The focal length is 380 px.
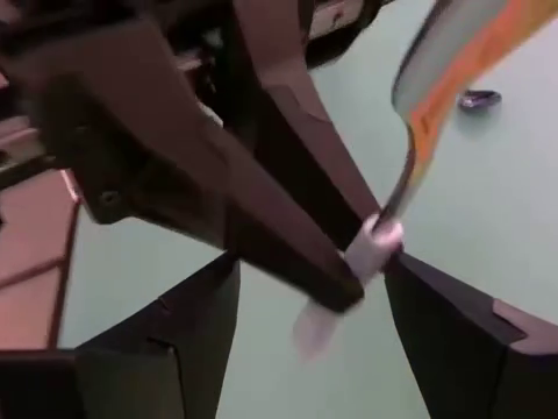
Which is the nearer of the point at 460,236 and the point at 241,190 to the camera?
the point at 241,190

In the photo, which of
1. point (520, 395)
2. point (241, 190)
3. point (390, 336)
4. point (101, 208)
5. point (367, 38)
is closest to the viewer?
point (520, 395)

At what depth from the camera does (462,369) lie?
7.1cm

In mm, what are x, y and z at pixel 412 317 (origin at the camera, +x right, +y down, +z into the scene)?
(32, 26, 91)

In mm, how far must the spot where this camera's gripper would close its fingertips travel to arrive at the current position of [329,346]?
216

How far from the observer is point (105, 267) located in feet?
1.48

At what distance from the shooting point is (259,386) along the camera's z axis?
30.2 centimetres

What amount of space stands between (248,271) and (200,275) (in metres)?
0.29

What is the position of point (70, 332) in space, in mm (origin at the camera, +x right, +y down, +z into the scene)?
(-222, 131, 405)

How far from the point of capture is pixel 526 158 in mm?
345

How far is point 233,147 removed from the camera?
0.09 meters

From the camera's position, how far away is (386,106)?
1.500 ft

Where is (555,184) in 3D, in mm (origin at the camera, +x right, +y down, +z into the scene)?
(238, -22, 319)

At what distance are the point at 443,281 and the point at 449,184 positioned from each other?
0.30m

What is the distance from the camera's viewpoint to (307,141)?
3.73 inches

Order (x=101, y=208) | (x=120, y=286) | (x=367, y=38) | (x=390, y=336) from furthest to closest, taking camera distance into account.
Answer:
(x=367, y=38) > (x=120, y=286) > (x=390, y=336) > (x=101, y=208)

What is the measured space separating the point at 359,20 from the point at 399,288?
120 mm

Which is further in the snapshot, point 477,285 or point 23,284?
point 23,284

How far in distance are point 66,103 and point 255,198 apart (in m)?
0.04

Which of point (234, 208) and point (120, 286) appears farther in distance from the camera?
point (120, 286)

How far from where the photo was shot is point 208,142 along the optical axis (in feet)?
0.28

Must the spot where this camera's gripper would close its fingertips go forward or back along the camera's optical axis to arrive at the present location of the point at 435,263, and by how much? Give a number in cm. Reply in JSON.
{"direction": "forward", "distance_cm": 20.6}

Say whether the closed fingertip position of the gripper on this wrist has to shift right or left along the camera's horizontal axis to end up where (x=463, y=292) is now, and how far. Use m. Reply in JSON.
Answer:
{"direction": "right", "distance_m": 0.027}

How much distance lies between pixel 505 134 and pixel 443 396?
1.204 ft

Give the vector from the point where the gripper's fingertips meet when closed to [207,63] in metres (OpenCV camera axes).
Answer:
(-0.034, -0.063, 0.007)

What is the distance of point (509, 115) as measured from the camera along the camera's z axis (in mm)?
382

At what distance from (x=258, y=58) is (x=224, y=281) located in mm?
56
